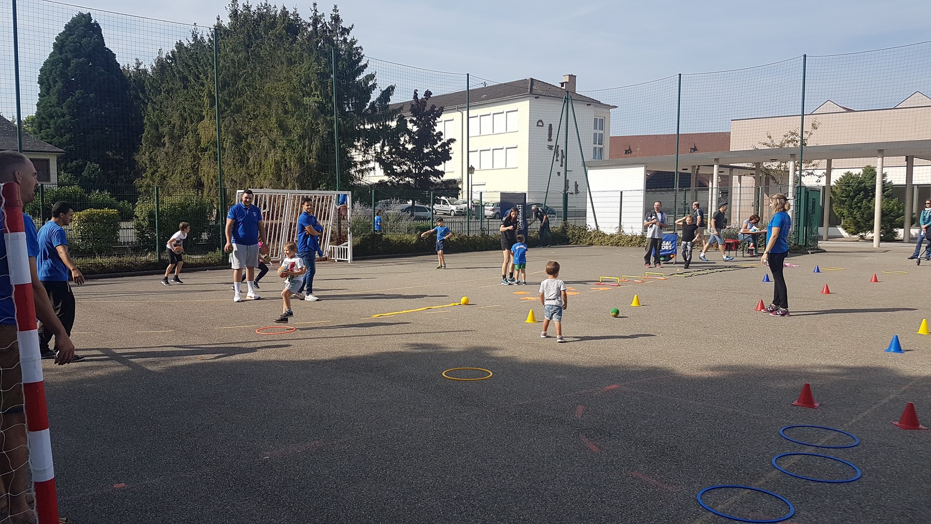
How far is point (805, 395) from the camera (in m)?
5.727
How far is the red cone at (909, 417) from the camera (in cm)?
514.5
